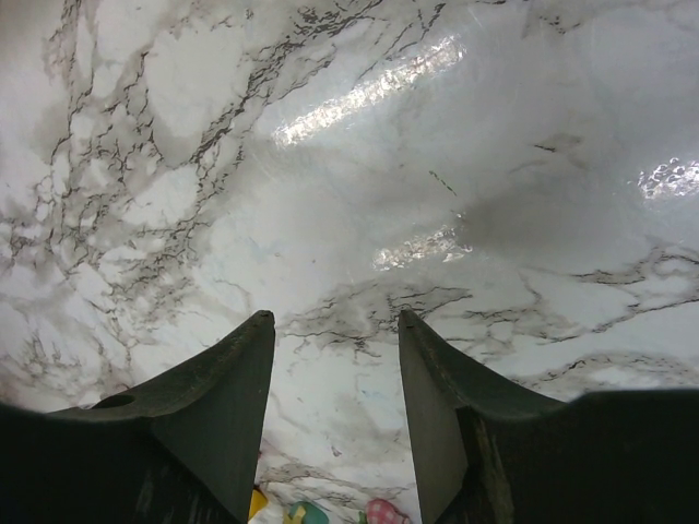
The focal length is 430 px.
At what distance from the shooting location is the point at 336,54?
0.519ft

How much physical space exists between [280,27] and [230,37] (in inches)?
0.97

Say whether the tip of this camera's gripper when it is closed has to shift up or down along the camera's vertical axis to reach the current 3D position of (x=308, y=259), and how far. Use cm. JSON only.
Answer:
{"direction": "up", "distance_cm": 2.2}

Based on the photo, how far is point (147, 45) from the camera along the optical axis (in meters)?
0.194

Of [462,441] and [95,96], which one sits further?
[95,96]

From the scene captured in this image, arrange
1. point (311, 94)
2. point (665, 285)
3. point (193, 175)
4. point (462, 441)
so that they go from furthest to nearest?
point (193, 175)
point (311, 94)
point (665, 285)
point (462, 441)

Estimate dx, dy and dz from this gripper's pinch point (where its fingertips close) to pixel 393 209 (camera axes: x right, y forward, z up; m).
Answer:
(0.023, 0.028, 0.042)

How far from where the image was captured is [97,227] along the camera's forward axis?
10.84 inches

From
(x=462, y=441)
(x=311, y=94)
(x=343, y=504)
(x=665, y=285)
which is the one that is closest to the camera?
(x=462, y=441)

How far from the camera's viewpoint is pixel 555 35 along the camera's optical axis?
127 mm

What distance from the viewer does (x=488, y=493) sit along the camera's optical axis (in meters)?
0.060

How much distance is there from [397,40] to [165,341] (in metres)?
0.251

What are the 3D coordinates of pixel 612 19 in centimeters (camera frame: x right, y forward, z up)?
(7.4, 12.0, 6.9)

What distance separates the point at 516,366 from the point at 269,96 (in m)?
0.156

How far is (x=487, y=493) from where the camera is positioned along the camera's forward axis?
61 mm

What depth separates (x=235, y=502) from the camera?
0.327 ft

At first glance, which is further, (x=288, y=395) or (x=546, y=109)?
(x=288, y=395)

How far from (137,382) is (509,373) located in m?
0.300

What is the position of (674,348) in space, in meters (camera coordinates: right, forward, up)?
(0.116, 0.153, -0.030)

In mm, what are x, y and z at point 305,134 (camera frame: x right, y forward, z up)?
(-20, 179, 54)

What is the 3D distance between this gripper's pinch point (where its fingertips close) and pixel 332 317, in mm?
71

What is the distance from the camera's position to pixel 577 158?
139 mm

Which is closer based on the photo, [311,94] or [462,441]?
[462,441]

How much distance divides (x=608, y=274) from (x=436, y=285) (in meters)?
0.065

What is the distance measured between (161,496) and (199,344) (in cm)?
23.3

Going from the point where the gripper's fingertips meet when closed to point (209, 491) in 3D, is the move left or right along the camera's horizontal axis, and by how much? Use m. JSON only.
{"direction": "left", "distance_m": 0.022}

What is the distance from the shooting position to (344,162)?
0.581 feet
